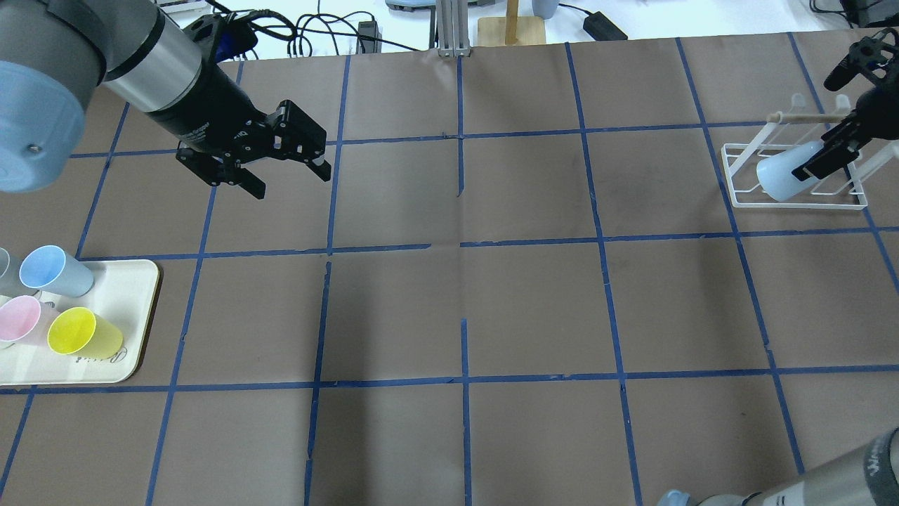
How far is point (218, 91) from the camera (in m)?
0.43
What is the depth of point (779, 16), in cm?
116.6
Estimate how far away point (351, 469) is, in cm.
74.1
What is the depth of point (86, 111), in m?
0.32
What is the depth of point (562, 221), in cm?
89.3
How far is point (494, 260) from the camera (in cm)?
86.5
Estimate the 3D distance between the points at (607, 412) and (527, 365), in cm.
13.8
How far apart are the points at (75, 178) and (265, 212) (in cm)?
41.7
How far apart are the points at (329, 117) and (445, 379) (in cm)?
59.4
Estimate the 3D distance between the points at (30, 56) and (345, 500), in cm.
65.4
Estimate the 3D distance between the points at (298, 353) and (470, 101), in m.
0.60
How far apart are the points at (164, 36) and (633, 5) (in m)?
1.16
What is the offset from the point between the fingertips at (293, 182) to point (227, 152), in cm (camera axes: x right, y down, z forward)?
-4.0, -1.9, -8.1
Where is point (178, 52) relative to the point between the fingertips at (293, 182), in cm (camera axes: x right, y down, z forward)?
-3.7, -7.9, -17.7
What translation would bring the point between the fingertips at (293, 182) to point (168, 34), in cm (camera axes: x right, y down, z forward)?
-4.0, -9.0, -18.4
